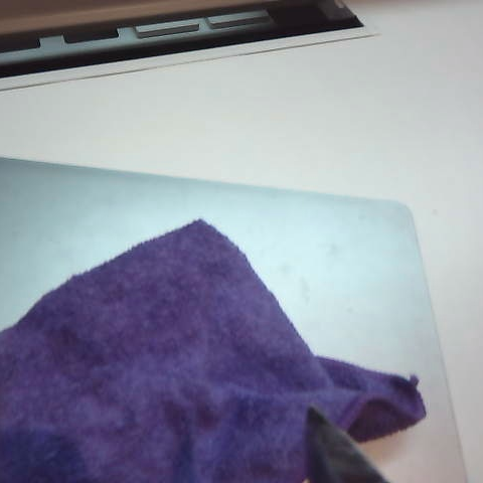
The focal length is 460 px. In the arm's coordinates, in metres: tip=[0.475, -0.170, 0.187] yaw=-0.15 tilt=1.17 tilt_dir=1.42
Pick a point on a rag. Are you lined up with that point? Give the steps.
Rag: at (173, 372)
Where the gripper would land, going straight down: below the picture
Error right in the picture ≈ 0.007 m
Error up in the picture ≈ 0.042 m
Picture right, in the arm's axes = (cos(yaw), sin(yaw)) = (cos(-0.15), sin(-0.15)) = (0.989, -0.149)
Picture up, in the arm's axes = (-sin(yaw), cos(yaw)) = (0.149, 0.989)
Move = error right · picture right + error up · picture up = 0.007 · (0.989, -0.149) + 0.042 · (0.149, 0.989) = (0.013, 0.040) m
Target = tip + move = (0.475, -0.170) + (0.013, 0.040) = (0.488, -0.130) m
Distance to move = √(0.013² + 0.040²) = 0.042 m
Lined up (within 0.02 m)? 0.042 ≥ 0.02, so no
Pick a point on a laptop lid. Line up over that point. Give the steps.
Laptop lid: at (2, 242)
Where the gripper would land, going straight down: below the picture
Error right in the picture ≈ -0.095 m
Error up in the picture ≈ 0.135 m
Picture right, in the arm's axes = (cos(yaw), sin(yaw)) = (cos(-0.15), sin(-0.15)) = (0.989, -0.149)
Picture up, in the arm's axes = (-sin(yaw), cos(yaw)) = (0.149, 0.989)
Move = error right · picture right + error up · picture up = -0.095 · (0.989, -0.149) + 0.135 · (0.149, 0.989) = (-0.074, 0.148) m
Target = tip + move = (0.475, -0.170) + (-0.074, 0.148) = (0.401, -0.022) m
Distance to move = √((-0.074)² + 0.148²) = 0.165 m
Lined up before the move (within 0.02 m)? 0.165 ≥ 0.02, so no
